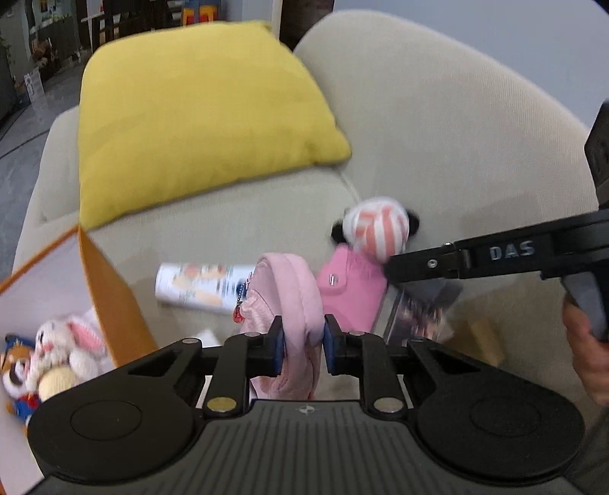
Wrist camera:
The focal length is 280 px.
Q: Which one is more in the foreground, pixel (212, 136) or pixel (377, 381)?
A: Pixel (377, 381)
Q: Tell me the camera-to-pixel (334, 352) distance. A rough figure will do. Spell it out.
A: Ninety-nine millimetres
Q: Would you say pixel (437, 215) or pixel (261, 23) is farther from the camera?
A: Pixel (261, 23)
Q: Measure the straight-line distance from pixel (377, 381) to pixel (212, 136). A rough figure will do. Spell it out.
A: Three hundred seventy-two millimetres
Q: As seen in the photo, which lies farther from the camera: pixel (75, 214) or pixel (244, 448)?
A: Pixel (75, 214)
